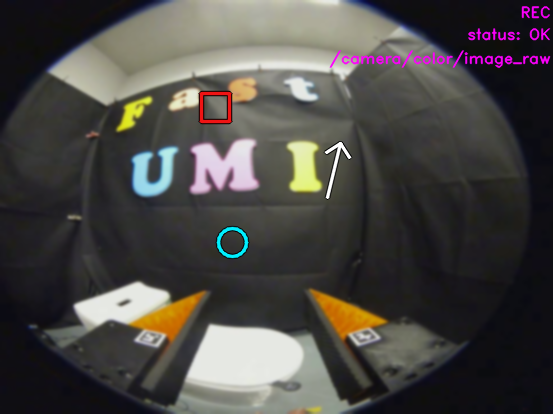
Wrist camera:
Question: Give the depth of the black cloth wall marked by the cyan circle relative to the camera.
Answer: about 92 centimetres

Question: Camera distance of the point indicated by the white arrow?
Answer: about 99 centimetres

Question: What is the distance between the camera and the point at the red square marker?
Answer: about 95 centimetres

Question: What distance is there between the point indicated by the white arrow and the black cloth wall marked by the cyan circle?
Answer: about 88 centimetres

